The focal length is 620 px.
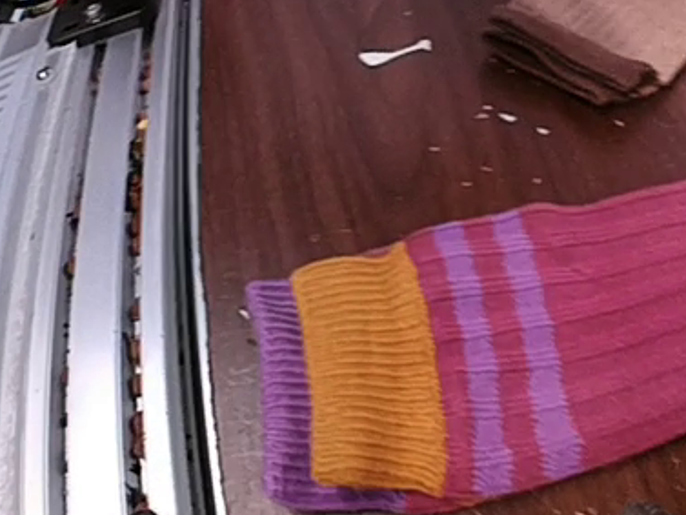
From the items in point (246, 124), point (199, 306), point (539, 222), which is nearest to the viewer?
point (539, 222)

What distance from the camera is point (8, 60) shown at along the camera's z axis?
328 mm

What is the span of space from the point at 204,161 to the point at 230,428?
0.115 m

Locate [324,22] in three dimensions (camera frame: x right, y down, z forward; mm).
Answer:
(-10, -115, 289)

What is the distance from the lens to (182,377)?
0.664 ft

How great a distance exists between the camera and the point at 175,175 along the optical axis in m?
0.251

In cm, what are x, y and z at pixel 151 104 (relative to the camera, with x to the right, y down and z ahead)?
(-9.1, -7.1, 27.7)

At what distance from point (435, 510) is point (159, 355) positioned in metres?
0.103

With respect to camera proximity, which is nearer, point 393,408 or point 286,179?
point 393,408

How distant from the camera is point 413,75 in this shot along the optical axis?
0.841 ft

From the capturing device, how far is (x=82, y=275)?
22.7cm

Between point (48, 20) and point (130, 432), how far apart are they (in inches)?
10.94

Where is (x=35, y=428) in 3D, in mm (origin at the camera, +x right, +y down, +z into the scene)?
(-108, 61, 194)

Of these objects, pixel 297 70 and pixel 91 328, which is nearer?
pixel 91 328

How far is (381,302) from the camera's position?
0.603ft

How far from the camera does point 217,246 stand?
22.3 centimetres

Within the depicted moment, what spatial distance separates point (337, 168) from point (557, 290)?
0.097m

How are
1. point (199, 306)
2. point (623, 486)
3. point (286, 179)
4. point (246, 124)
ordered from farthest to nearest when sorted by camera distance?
point (246, 124) > point (286, 179) > point (199, 306) > point (623, 486)

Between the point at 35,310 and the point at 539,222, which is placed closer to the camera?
the point at 539,222

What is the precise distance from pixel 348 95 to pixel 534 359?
0.141 metres

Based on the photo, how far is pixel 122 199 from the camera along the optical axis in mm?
246

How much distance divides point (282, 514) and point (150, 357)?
2.79 inches

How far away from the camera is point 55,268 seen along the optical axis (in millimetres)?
231
